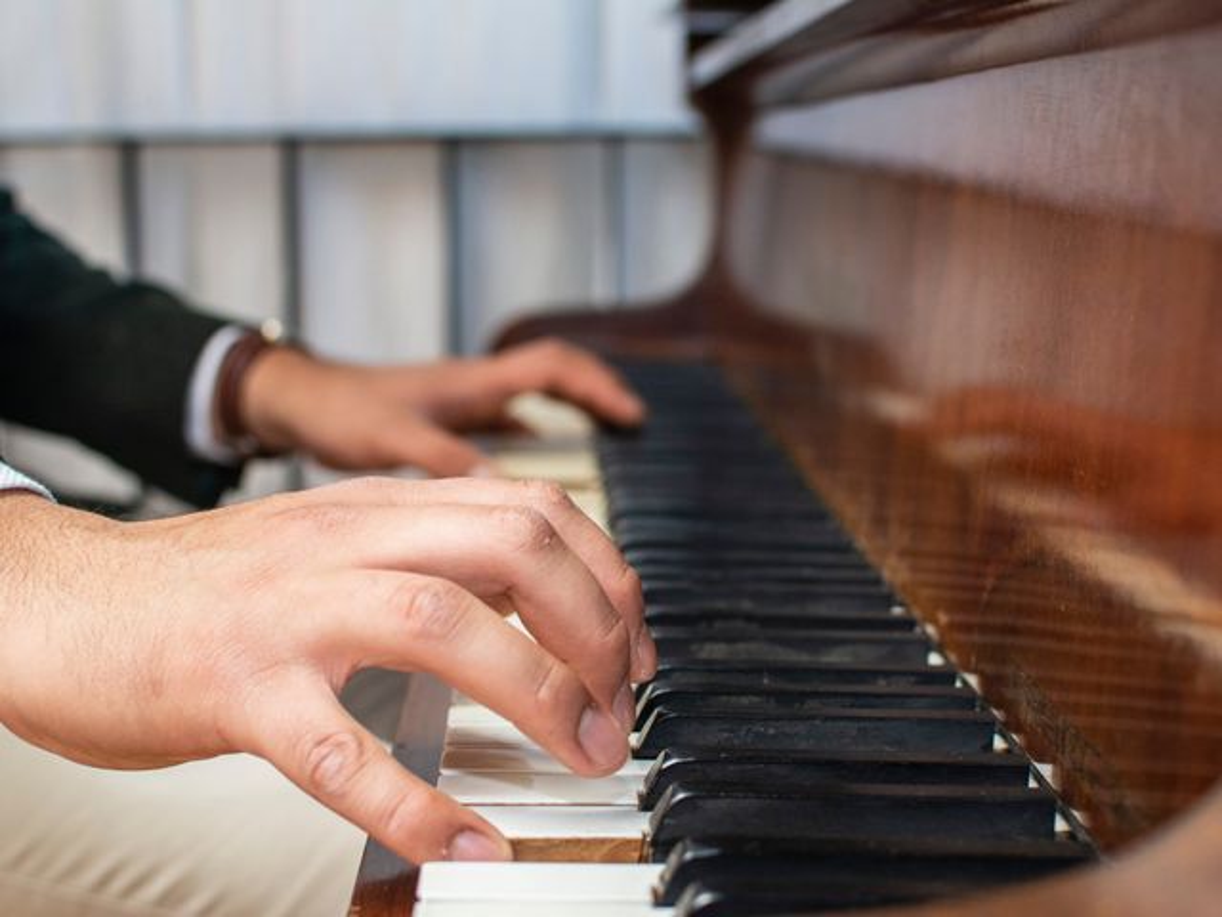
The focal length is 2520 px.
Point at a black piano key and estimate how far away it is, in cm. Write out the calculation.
Pixel: (865, 860)
Endpoints: (663, 868), (1091, 856)
Size in the image = sqrt((1091 - 663)**2 + (868 - 856)**2) = 428 px
True size ~ 10.0 cm
Distance = focal length * true size / size in the image = 2520 * 10.0 / 428 = 58.9 cm
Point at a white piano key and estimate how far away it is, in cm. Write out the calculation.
Pixel: (537, 881)
Endpoints: (417, 887), (655, 879)
Size in the image = sqrt((655 - 417)**2 + (887 - 879)**2) = 238 px
True size ~ 5.6 cm
Distance = focal length * true size / size in the image = 2520 * 5.6 / 238 = 59.3 cm
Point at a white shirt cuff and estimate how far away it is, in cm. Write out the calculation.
Pixel: (207, 398)
Endpoints: (205, 459), (218, 329)
Size in the image = sqrt((218 - 205)**2 + (459 - 329)**2) = 131 px
True size ~ 5.9 cm
Distance = focal length * true size / size in the image = 2520 * 5.9 / 131 = 113.5 cm
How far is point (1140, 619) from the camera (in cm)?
61.4
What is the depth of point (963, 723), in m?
0.67
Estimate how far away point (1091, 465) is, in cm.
64.8
